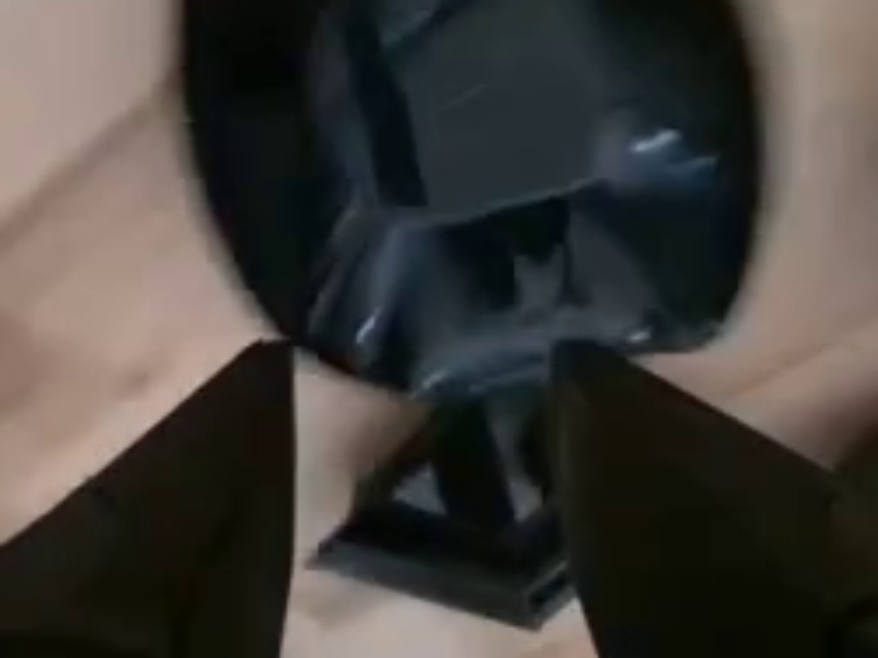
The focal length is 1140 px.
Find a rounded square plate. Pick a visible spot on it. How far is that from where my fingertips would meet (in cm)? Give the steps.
Where the fingertips would meet: pixel (432, 402), depth: about 11.0 cm
Rounded square plate: pixel (477, 120), depth: about 16.3 cm
Ahead = object depth - fingertip depth = 16.3 - 11.0 = 5.3 cm
Right of the fingertips: about 1.1 cm
Down from the fingertips: about -3.1 cm
Total distance = sqrt(ahead^2 + right^2 + down^2) = sqrt(5.3^2 + 1.1^2 + (-3.1)^2) = 6.2 cm
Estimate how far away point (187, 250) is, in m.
0.20
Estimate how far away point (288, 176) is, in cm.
16.3
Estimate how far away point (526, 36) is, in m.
0.16
